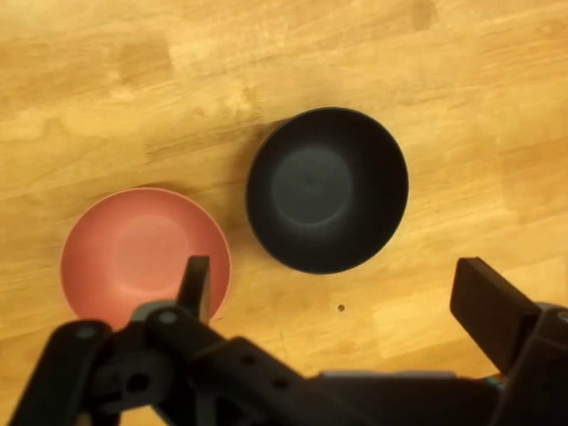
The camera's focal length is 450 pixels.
1. Any idea how wide the black bowl at (328, 181) is? (in inches)
6.5 inches
2. Find the depth of the pink-red bowl at (144, 229). (in inches)
20.1 inches
